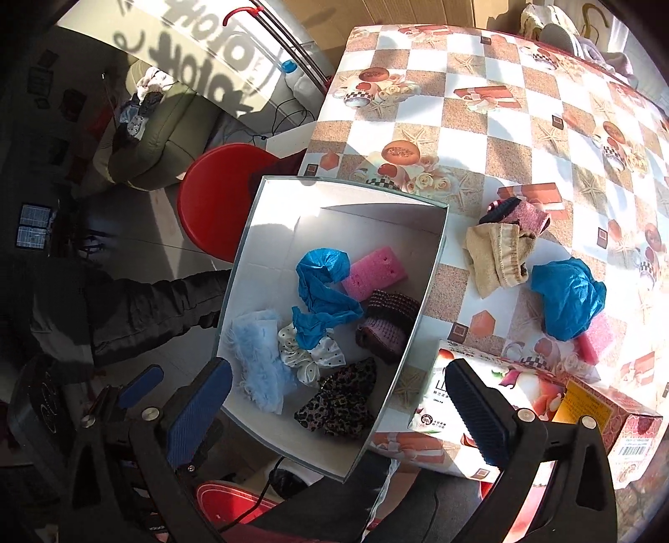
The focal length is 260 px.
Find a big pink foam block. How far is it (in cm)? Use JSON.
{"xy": [379, 270], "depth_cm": 28.7}
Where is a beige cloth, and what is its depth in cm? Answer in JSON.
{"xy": [498, 247], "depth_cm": 21.1}
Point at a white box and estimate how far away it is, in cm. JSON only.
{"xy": [296, 215], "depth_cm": 34.6}
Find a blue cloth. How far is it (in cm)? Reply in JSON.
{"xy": [321, 266], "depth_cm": 30.2}
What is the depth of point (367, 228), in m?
0.32
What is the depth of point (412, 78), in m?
0.30
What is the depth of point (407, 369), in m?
0.29
